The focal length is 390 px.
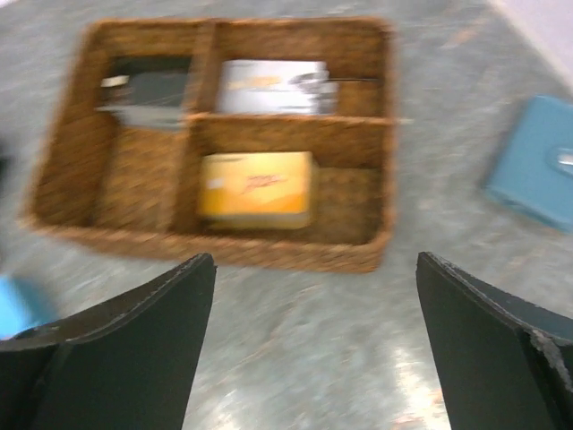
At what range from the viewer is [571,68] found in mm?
345

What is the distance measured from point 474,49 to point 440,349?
349 millimetres

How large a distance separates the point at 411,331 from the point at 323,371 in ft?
0.25

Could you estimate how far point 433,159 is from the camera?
336mm

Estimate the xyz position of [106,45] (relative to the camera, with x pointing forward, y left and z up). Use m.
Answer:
(0.353, 0.157, 0.150)

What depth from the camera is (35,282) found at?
359mm

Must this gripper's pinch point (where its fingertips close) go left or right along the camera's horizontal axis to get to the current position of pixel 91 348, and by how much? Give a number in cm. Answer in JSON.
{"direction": "left", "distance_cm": 4.6}

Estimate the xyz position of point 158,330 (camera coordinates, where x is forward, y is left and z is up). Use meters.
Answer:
(0.100, 0.032, -0.029)

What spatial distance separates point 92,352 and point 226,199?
256 millimetres

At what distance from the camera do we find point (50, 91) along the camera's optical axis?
1.392 feet

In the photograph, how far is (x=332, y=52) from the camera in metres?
0.34

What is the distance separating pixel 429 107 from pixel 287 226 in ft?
0.57

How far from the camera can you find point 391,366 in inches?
11.42

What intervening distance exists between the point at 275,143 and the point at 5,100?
0.31 metres

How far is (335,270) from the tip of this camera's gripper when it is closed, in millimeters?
158

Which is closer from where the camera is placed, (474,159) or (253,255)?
(253,255)

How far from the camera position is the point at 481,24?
37.1 cm

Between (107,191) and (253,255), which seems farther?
(107,191)

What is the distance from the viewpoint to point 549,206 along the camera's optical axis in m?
0.29

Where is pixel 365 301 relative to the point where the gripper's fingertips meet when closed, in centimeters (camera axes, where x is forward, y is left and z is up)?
(15.9, -5.3, -5.2)

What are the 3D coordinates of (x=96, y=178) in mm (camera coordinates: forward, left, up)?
(360, 169, 32)

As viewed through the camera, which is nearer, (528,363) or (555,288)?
(528,363)

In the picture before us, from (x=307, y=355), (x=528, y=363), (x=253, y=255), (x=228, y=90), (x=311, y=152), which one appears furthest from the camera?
(x=228, y=90)

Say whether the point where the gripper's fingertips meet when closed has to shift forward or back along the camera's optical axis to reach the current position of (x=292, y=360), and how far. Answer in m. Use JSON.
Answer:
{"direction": "forward", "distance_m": 0.154}

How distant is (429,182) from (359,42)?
133mm

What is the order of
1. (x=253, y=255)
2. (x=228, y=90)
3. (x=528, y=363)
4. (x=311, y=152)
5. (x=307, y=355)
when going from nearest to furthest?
1. (x=528, y=363)
2. (x=253, y=255)
3. (x=307, y=355)
4. (x=311, y=152)
5. (x=228, y=90)

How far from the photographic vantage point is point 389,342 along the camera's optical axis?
0.969 ft
